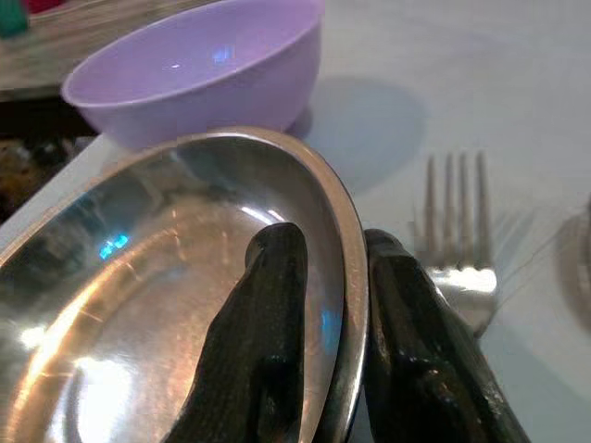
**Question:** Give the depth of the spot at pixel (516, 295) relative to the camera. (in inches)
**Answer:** 5 inches

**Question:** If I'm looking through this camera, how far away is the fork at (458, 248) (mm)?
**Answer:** 140 millimeters

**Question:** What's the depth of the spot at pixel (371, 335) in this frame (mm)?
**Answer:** 67 millimeters

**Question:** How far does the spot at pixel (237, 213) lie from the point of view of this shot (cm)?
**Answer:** 16 centimeters

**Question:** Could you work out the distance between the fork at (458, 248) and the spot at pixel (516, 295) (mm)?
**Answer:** 25 millimeters

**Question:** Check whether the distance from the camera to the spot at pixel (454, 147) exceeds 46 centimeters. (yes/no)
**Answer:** no

